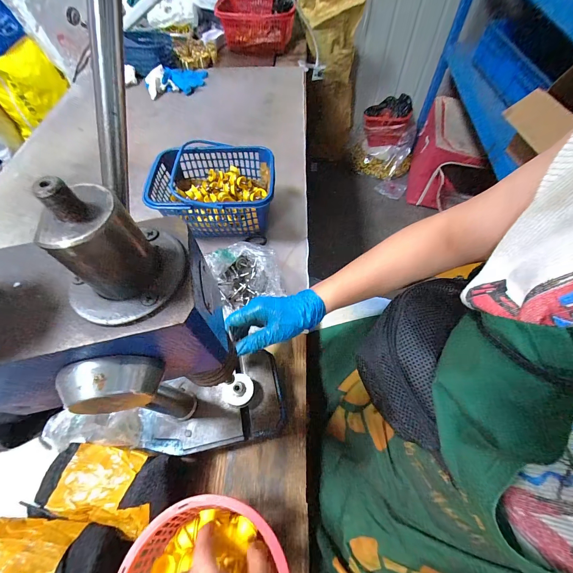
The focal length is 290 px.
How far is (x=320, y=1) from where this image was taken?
1073 millimetres

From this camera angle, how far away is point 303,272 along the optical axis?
0.58m

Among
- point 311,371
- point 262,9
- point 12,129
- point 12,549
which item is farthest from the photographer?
point 12,129

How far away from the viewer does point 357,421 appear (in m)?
0.42

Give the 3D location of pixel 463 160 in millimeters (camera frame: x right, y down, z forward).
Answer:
(766, -543, 1236)

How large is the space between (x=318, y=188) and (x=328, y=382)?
1250mm

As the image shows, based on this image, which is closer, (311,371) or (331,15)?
(311,371)

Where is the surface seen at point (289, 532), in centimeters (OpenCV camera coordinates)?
(0.4, 31.9, 37.1)

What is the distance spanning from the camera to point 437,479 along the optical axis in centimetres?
30.8

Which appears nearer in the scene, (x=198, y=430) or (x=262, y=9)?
(x=198, y=430)

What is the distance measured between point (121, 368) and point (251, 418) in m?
0.30

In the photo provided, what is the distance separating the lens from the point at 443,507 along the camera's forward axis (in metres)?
0.31

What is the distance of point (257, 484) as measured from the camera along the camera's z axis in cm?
40.6

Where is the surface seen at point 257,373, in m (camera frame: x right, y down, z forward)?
(-0.044, 0.131, 0.430)

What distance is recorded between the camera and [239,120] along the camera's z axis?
2.796 ft

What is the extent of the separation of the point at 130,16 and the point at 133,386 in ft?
5.09

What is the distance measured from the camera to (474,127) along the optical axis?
123.6 cm

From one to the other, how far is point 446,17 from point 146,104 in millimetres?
1244

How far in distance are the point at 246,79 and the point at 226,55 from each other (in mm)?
286

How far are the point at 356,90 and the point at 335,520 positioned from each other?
1627mm

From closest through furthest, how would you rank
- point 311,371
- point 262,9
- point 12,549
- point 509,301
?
point 509,301 → point 12,549 → point 311,371 → point 262,9

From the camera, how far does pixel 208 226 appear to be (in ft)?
1.85

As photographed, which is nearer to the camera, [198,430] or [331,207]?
[198,430]
